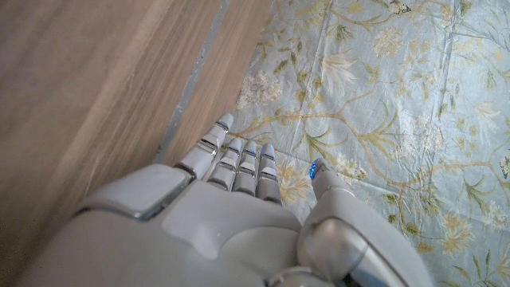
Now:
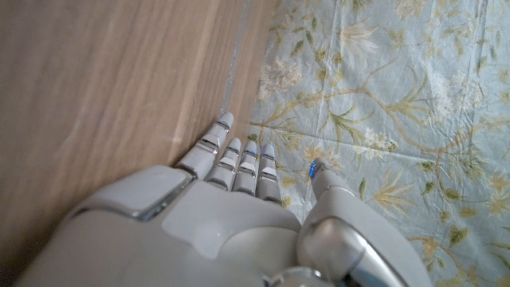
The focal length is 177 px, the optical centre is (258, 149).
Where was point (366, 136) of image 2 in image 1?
[338, 161]
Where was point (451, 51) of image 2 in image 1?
[419, 94]
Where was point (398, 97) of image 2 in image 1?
[370, 128]
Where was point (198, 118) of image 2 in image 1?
[134, 108]
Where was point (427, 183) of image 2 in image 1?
[390, 215]
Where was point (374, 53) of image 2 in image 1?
[352, 83]
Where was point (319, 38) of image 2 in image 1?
[302, 61]
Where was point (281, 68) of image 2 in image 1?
[263, 82]
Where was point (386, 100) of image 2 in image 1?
[359, 129]
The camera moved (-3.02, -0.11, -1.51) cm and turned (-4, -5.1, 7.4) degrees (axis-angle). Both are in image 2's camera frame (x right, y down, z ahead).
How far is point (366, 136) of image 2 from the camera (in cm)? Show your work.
Match in image 1: (338, 161)
Lens distortion: small
Without the rotation = (338, 161) rotated by (4, 5.1, -7.4) degrees = (358, 137)
Shift in x = 358 - 366 = -8 px, too small to triangulate
Depth ~ 44.6 cm
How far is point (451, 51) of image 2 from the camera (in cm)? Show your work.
Match in image 1: (419, 94)
Lens distortion: small, but non-square pixels can throw off triangulation
Depth ~ 42.6 cm
